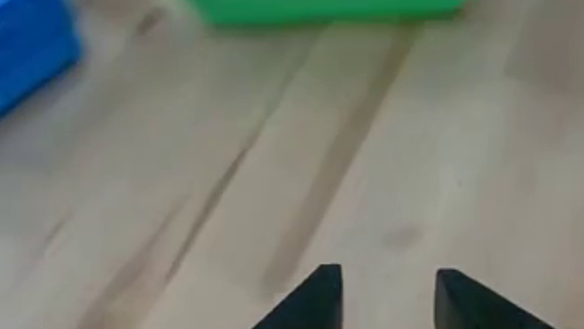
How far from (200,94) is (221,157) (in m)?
0.036

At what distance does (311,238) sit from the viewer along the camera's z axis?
0.232 meters

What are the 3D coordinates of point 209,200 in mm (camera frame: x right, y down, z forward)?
(-34, 15, 245)

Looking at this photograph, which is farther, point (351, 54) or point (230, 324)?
point (351, 54)

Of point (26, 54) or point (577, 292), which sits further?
point (26, 54)

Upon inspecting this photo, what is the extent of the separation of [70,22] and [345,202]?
146 mm

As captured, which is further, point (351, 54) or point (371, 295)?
point (351, 54)

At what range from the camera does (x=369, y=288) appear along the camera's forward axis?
21.8 centimetres

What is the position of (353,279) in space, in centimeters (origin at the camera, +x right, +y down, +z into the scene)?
(2.4, 4.4, 22.1)

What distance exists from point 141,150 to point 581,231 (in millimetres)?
187

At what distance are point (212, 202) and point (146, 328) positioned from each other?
56 millimetres

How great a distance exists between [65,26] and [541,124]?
214mm

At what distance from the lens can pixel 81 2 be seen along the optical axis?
1.024 ft

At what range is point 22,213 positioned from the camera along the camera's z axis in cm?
25.3

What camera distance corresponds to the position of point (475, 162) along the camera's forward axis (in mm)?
240

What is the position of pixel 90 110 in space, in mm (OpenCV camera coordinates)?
(-92, -24, 276)

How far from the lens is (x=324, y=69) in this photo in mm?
274

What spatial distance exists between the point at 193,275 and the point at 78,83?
0.116 metres

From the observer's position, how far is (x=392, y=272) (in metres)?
0.221

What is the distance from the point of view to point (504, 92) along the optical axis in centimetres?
25.6

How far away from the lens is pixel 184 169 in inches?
10.02
